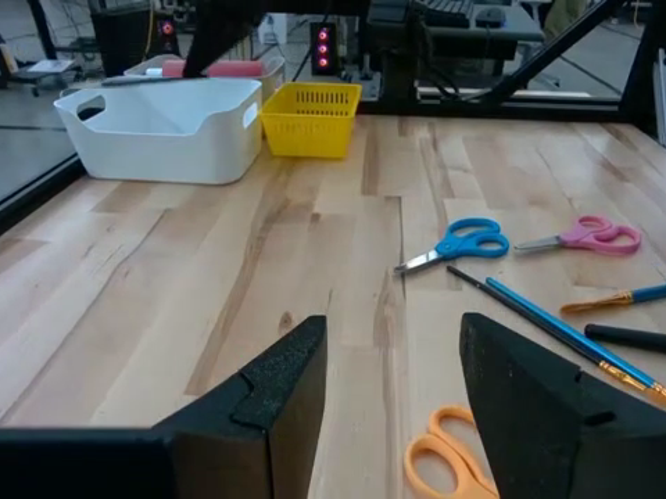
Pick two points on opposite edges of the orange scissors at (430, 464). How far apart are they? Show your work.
Actual span: about 3.5 cm
Edge pixels: (405, 473), (470, 452)
Span in the image = sqrt((470 - 405)^2 + (473 - 452)^2) = 68 px
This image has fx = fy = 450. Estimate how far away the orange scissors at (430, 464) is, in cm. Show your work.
Distance = focal length * actual span / span in the image = 450 * 3.5 / 68 = 23.2 cm
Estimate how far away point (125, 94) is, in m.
0.57
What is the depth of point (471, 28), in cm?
106.9
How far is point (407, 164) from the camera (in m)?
0.55
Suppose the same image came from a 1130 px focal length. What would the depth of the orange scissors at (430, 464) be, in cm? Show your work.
Distance = focal length * actual span / span in the image = 1130 * 3.5 / 68 = 58.2 cm
